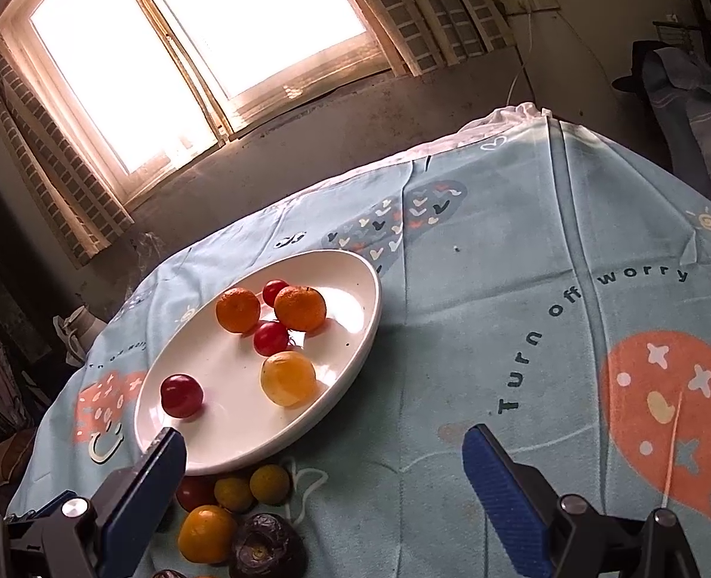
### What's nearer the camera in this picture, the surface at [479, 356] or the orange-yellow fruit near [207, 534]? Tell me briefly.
The orange-yellow fruit near [207, 534], it seems.

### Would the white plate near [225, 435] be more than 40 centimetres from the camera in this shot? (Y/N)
N

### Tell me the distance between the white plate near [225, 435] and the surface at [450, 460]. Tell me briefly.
~17.6 centimetres

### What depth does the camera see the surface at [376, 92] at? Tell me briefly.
96.0 centimetres, roughly.

